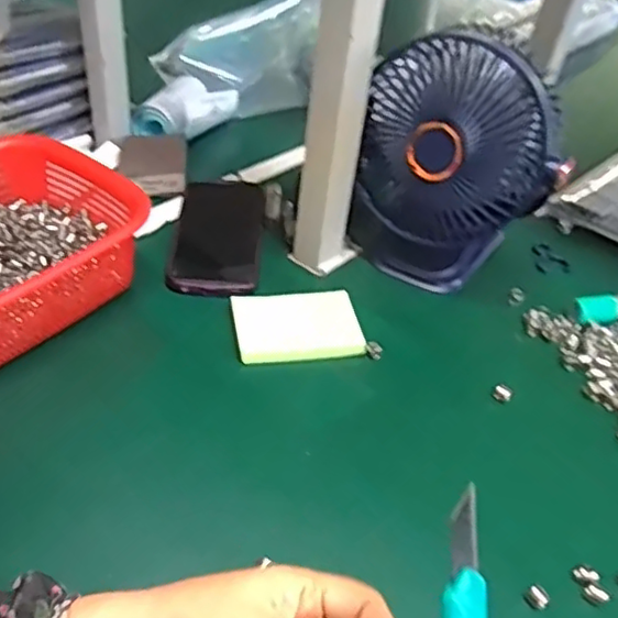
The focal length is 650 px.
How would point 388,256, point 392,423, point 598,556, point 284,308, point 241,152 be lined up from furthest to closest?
point 241,152 → point 388,256 → point 284,308 → point 392,423 → point 598,556

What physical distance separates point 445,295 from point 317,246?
0.385 ft

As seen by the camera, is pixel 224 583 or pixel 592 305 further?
pixel 592 305

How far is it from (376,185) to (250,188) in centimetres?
16.3

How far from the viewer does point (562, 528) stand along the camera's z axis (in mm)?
424

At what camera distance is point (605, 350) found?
0.548 m

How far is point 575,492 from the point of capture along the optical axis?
0.449 meters

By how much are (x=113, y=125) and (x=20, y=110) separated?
105 mm

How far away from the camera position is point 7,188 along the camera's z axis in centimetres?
60.3

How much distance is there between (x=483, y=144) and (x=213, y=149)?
1.244 feet

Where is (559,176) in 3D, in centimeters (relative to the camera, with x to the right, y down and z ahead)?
(16.5, -8.5, 51.0)

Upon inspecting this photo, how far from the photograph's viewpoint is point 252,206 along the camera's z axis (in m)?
0.658

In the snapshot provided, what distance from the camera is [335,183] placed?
56.1cm

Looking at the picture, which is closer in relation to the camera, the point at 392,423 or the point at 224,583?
the point at 224,583

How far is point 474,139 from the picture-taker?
54.6 cm

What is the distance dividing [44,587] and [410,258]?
422 mm

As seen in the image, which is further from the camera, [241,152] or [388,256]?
[241,152]

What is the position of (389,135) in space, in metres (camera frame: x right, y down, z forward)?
(0.057, -0.129, 0.556)

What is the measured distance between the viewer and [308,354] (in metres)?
0.516

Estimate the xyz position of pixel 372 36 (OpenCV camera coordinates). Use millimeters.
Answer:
(37, -182, 503)

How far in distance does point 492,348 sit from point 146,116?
1.505 feet

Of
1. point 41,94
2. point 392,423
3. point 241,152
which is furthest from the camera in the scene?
point 241,152

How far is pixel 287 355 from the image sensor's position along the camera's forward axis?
1.682 feet
